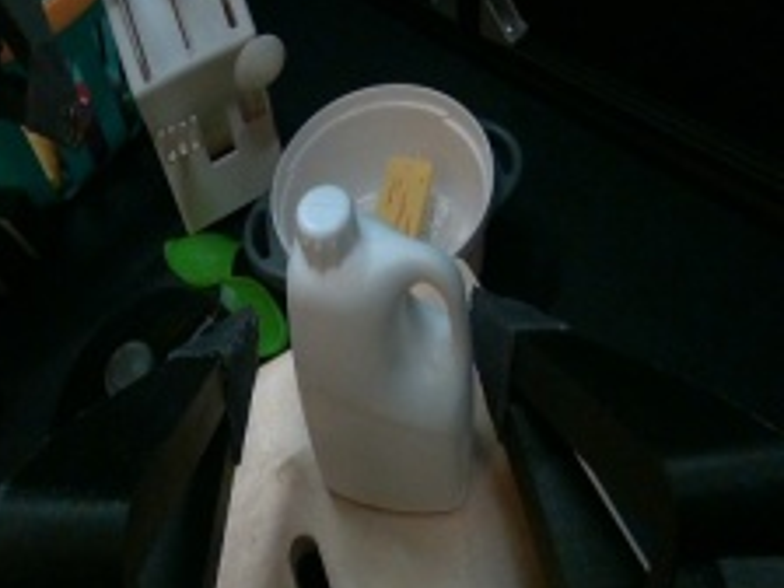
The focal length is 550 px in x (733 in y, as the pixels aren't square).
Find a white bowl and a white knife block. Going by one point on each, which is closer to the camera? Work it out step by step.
White bowl: at (362, 141), depth ≈ 30.5 cm
White knife block: at (190, 57), depth ≈ 26.9 cm
Compare the depths: 26.9 < 30.5
Closer: white knife block
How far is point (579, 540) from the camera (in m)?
0.106
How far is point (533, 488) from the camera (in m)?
0.113
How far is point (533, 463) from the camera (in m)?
0.116
